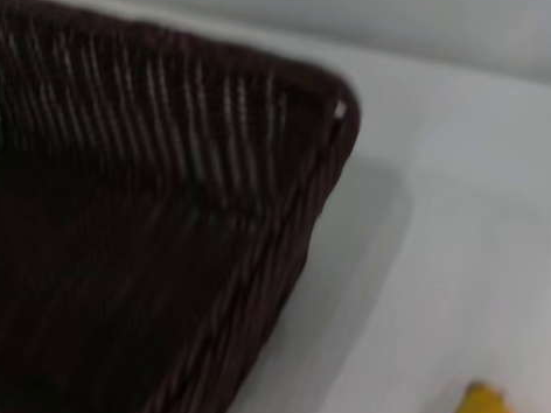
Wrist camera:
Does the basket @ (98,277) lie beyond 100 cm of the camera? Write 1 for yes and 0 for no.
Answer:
0
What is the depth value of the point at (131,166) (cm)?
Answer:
47.0 cm.
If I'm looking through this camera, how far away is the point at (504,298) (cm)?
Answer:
39.8 cm.
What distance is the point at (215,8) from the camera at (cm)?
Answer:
58.7 cm.
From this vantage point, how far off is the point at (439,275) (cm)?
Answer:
41.1 cm.
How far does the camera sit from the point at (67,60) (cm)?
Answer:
43.8 cm.
